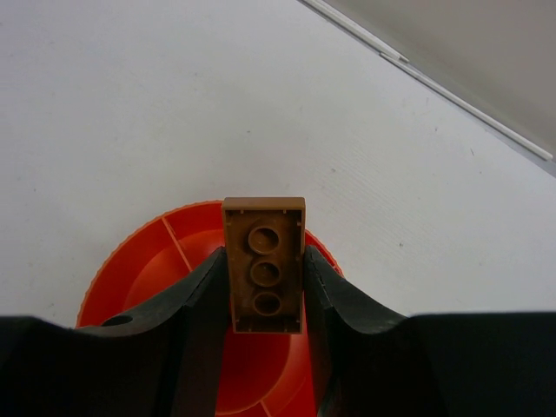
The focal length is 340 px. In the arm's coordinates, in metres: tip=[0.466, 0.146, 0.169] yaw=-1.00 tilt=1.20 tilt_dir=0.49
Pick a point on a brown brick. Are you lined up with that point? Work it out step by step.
Brown brick: at (264, 276)
Where the gripper would land if it went straight down: (267, 255)
Gap right in the image ~ -0.002 m
Gap up in the image ~ -0.009 m
Image right, in the arm's axes = (cos(yaw), sin(yaw)) = (cos(-1.00), sin(-1.00)) = (0.540, -0.841)
Image up, in the arm's axes = (-sin(yaw), cos(yaw)) = (0.841, 0.540)
Move = gap right * image right + gap up * image up = -0.002 * (0.540, -0.841) + (-0.009) * (0.841, 0.540) = (-0.009, -0.003) m
Goal = tip + move = (0.466, 0.146) + (-0.009, -0.003) = (0.457, 0.143) m
Distance to move = sqrt((-0.009)**2 + (-0.003)**2) = 0.009 m
Lined up (within 0.02 m)? 0.009 < 0.02, so yes
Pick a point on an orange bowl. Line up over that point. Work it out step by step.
Orange bowl: at (148, 269)
Where the gripper would land if it went straight down: (267, 255)
Gap right in the image ~ -0.065 m
Gap up in the image ~ 0.006 m (measured parallel to the ground, though from here the point appears below the landing spot)
Image right, in the arm's axes = (cos(yaw), sin(yaw)) = (cos(-1.00), sin(-1.00)) = (0.540, -0.841)
Image up, in the arm's axes = (-sin(yaw), cos(yaw)) = (0.841, 0.540)
Move = gap right * image right + gap up * image up = -0.065 * (0.540, -0.841) + 0.006 * (0.841, 0.540) = (-0.030, 0.058) m
Goal = tip + move = (0.466, 0.146) + (-0.030, 0.058) = (0.436, 0.204) m
Distance to move = sqrt((-0.030)**2 + 0.058**2) = 0.065 m
Lined up to begin with (within 0.02 m)? 0.065 >= 0.02, so no
